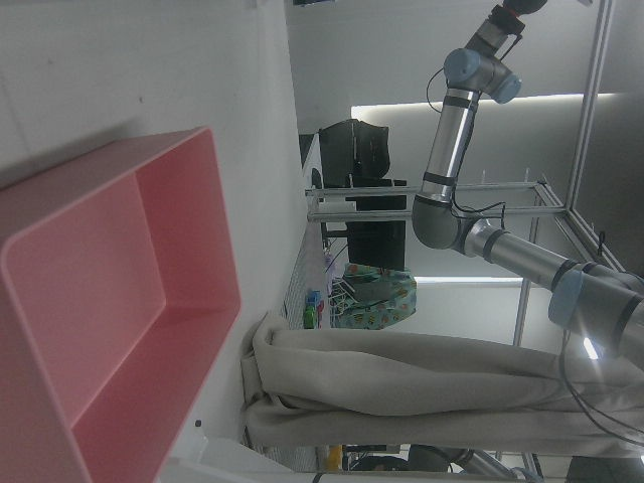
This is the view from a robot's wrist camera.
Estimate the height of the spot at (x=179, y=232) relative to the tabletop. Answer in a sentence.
Its height is 4.1 cm.
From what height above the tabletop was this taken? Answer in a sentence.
The camera is at 29.2 cm.
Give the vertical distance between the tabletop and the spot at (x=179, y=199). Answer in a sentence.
It's 5.1 cm up.
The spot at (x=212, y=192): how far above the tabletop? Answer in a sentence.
It's 9.2 cm up.
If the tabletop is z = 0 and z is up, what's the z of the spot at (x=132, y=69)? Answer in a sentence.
It's 0.0 cm up.
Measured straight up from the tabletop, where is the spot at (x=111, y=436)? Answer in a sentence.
Its height is 4.6 cm.
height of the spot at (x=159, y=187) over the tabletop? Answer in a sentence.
Its height is 2.9 cm.
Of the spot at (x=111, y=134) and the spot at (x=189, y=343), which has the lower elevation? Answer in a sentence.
The spot at (x=111, y=134) is lower.
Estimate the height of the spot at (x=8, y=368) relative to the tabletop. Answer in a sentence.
Its height is 7.9 cm.
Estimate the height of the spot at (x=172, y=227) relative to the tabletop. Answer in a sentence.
Its height is 3.3 cm.
